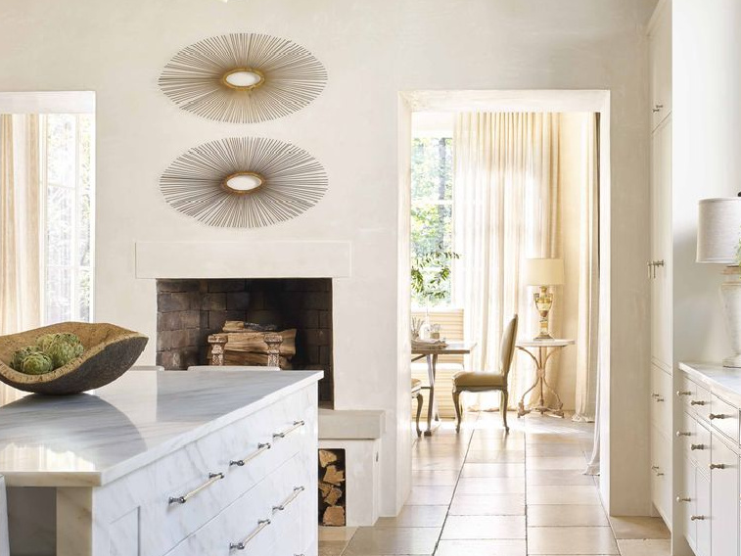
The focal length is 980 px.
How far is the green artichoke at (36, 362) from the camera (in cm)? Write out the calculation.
Edges: (14, 363), (52, 363)
Real span ≈ 10.6 cm
Apparent span = 52 - 14 = 38 px
Distance = focal length · real span / apparent span = 980 · 10.6 / 38 = 273.4 cm
